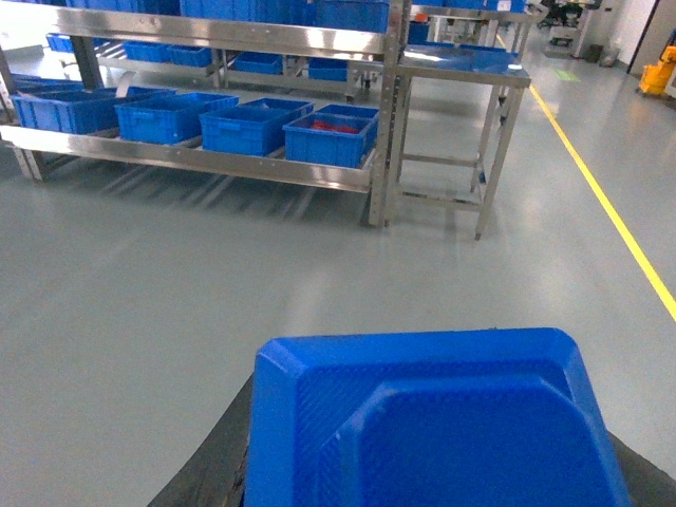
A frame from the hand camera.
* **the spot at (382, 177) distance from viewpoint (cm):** 203
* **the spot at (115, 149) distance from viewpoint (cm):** 206
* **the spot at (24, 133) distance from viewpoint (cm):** 210
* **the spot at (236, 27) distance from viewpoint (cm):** 164
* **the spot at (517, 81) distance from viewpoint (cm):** 171
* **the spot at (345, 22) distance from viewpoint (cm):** 198
